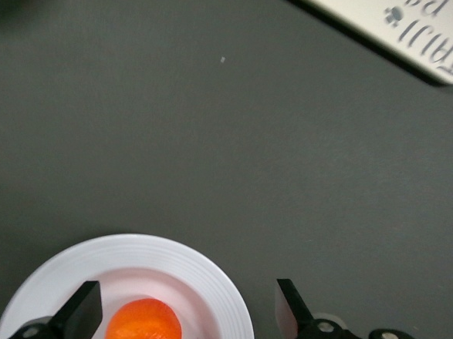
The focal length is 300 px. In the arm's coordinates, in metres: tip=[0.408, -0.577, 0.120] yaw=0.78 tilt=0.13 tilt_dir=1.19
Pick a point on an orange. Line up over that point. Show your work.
Orange: pixel (143, 335)
Spot straight below the gripper: (183, 255)
Offset right in the picture ≈ -0.033 m
Offset up in the picture ≈ -0.052 m
Picture right, in the arm's axes = (cos(yaw), sin(yaw)) = (cos(0.78), sin(0.78)) = (0.711, 0.703)
Picture up, in the arm's axes = (-sin(yaw), cos(yaw)) = (-0.703, 0.711)
Move = offset right × picture right + offset up × picture up = -0.033 × (0.711, 0.703) + (-0.052) × (-0.703, 0.711) = (0.013, -0.060) m
Target = tip + move = (0.408, -0.577) + (0.013, -0.060) = (0.421, -0.637) m
Distance to move = √(0.013² + (-0.060)²) = 0.061 m
Lined up to begin with (within 0.02 m)? 0.061 ≥ 0.02, so no
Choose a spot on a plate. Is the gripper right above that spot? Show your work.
Plate: pixel (134, 267)
Spot straight below the gripper: (183, 255)
Offset right in the picture ≈ -0.042 m
Offset up in the picture ≈ -0.010 m
Picture right, in the arm's axes = (cos(yaw), sin(yaw)) = (cos(0.78), sin(0.78)) = (0.711, 0.703)
Picture up, in the arm's axes = (-sin(yaw), cos(yaw)) = (-0.703, 0.711)
Move = offset right × picture right + offset up × picture up = -0.042 × (0.711, 0.703) + (-0.010) × (-0.703, 0.711) = (-0.023, -0.037) m
Target = tip + move = (0.408, -0.577) + (-0.023, -0.037) = (0.385, -0.614) m
Distance to move = √((-0.023)² + (-0.037)²) = 0.044 m
Lined up (within 0.02 m)? 0.044 ≥ 0.02, so no
